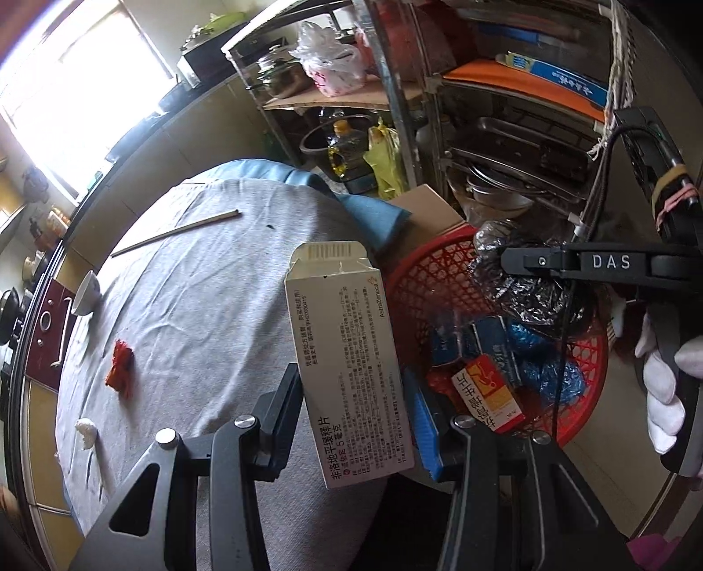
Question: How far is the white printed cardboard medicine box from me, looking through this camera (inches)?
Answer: Roughly 4.5 inches.

